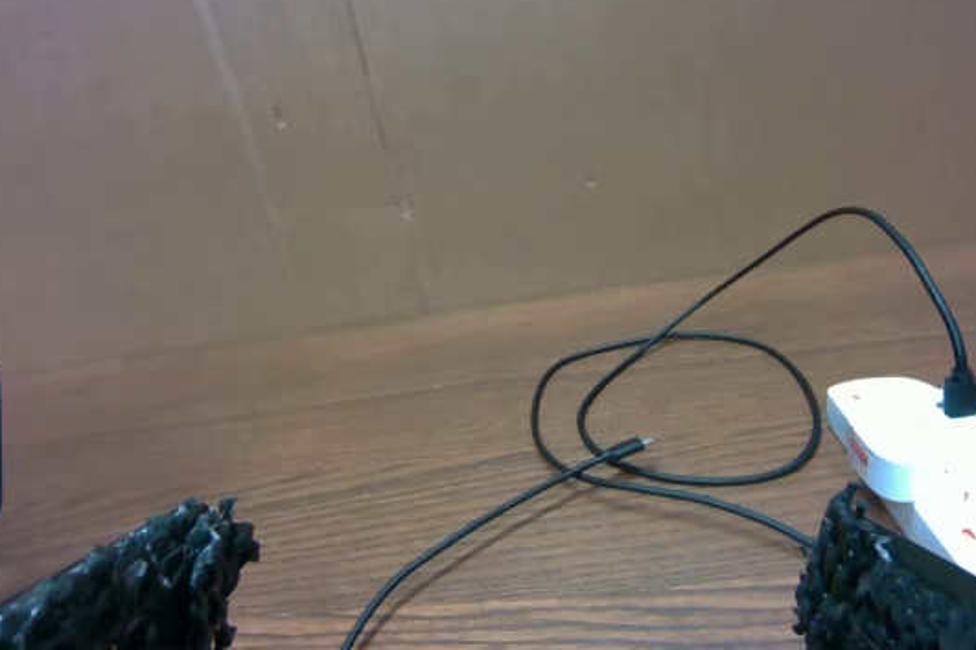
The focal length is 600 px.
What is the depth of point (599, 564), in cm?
31.0
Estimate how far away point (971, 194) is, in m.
0.559
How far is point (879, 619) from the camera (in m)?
0.079
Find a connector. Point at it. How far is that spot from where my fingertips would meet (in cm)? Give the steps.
Where the fingertips would meet: pixel (525, 535), depth ≈ 9.5 cm
Connector: pixel (964, 389), depth ≈ 27.0 cm
Ahead = object depth - fingertip depth = 27.0 - 9.5 = 17.5 cm
Right of the fingertips ≈ 20.0 cm
Down from the fingertips ≈ -0.1 cm
Straight-line distance = √(ahead² + right² + down²) = √(17.5² + 20.0² + (-0.1)²) = 26.6 cm
